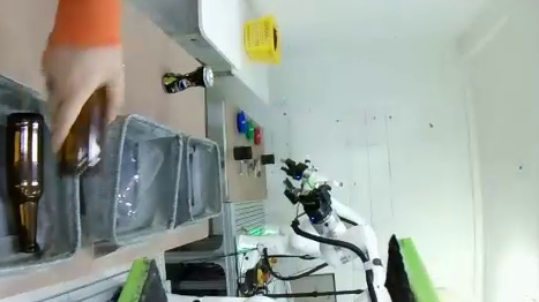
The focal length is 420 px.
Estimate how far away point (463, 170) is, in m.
3.616
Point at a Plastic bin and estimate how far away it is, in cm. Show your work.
Location: (201, 194)
Opposite edges: (198, 220), (206, 140)
Size in the image = √((206 - 198)² + (220 - 140)²) = 80 px
Physical size ≈ 24.7 cm
Depth = focal length · physical size / size in the image = 420 · 24.7 / 80 = 129.7 cm
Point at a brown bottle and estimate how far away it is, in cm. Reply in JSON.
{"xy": [27, 130], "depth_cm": 51.2}
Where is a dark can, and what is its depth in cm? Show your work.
Location: (201, 78)
Opposite edges: (162, 83), (213, 75)
Size in the image = √((213 - 162)² + (83 - 75)²) = 52 px
Physical size ≈ 13.8 cm
Depth = focal length · physical size / size in the image = 420 · 13.8 / 52 = 111.5 cm
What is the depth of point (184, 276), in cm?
265.2
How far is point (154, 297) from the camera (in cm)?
12.5
